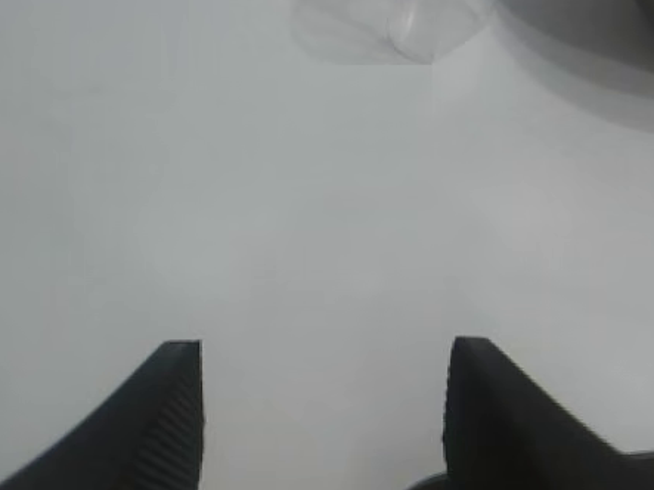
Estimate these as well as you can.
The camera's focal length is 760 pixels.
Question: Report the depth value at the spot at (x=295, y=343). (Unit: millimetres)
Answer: About 370 mm

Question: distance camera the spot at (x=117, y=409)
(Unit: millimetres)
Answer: About 96 mm

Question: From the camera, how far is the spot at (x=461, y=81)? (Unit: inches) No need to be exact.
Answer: About 18 in

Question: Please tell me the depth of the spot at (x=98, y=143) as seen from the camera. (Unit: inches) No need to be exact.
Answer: About 17 in

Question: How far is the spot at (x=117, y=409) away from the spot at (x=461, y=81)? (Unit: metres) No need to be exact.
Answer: About 0.38 m

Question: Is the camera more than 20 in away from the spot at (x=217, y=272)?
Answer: No

